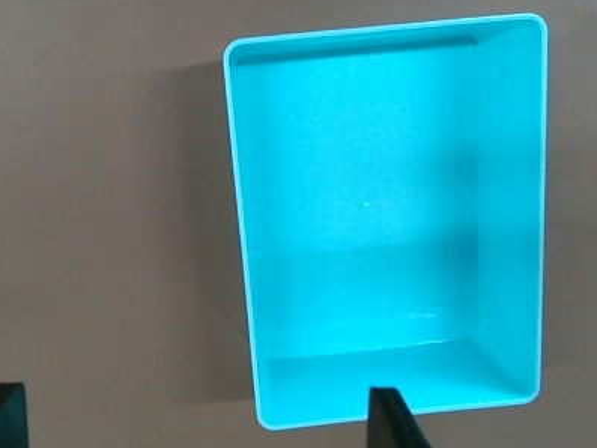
Q: is the cyan bin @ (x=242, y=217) on the gripper's right side
True or false?
A: True.
Q: Gripper frame: the cyan bin's up/down offset from the tool axis in m? Use signs: + is up.
A: 0.001
Q: How far does the arm still need to advance before the fingertips are even with the cyan bin in m?
A: 0.309
